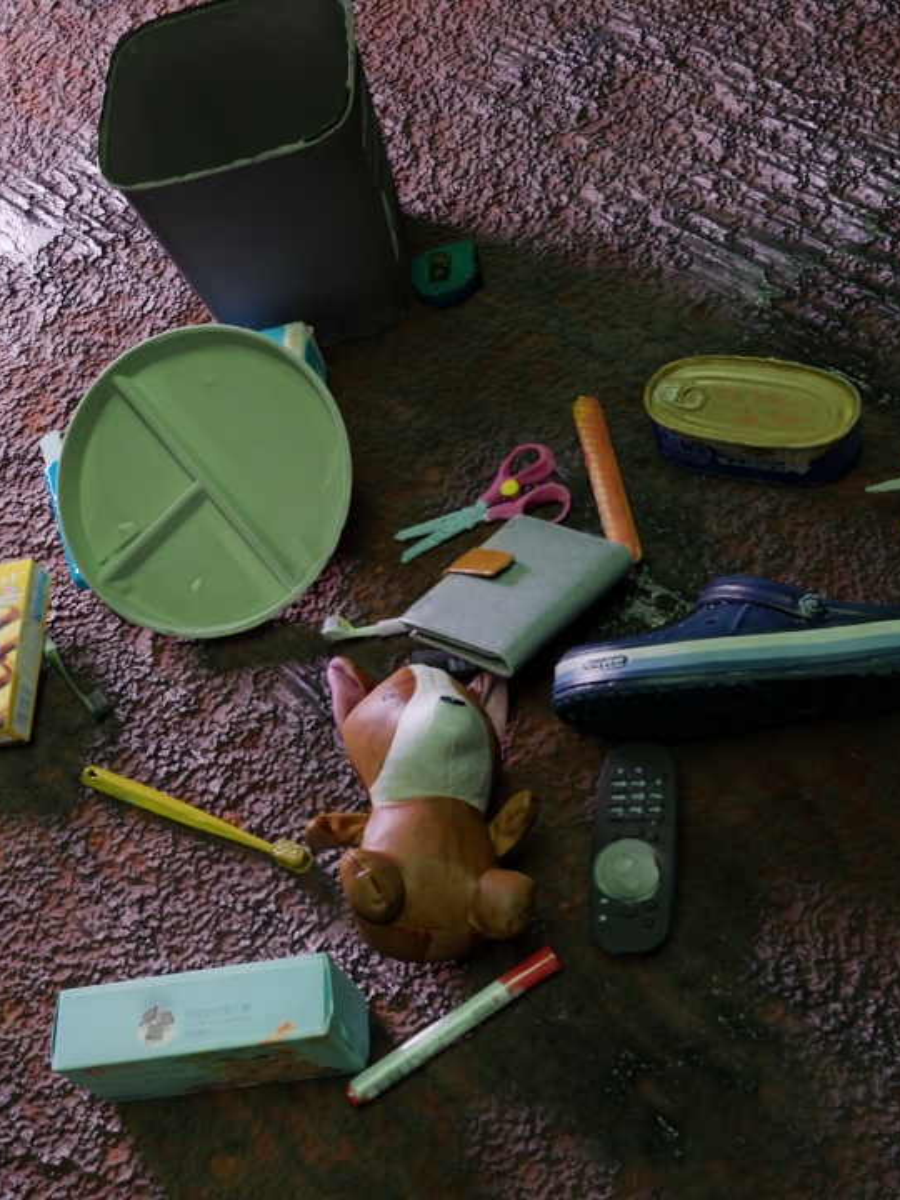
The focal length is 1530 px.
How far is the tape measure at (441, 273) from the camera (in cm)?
122.7
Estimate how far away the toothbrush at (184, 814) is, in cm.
102.2
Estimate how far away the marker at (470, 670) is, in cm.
101.7
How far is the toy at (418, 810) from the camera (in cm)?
92.9
